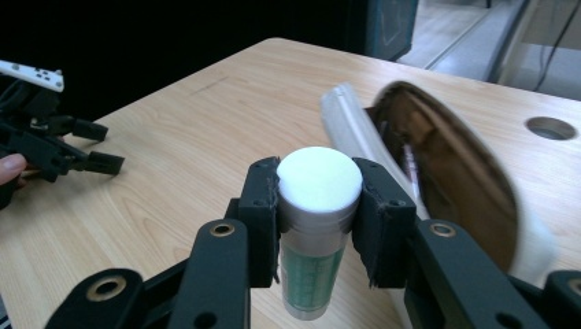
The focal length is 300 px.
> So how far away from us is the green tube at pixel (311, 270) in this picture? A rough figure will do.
Roughly 0.11 m
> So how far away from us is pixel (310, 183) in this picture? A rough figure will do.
Roughly 0.09 m
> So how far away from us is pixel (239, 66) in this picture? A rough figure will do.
Roughly 0.58 m
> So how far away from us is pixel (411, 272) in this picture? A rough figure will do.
Roughly 0.07 m
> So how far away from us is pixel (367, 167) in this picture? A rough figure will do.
Roughly 0.10 m
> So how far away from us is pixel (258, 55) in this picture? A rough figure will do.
Roughly 0.62 m
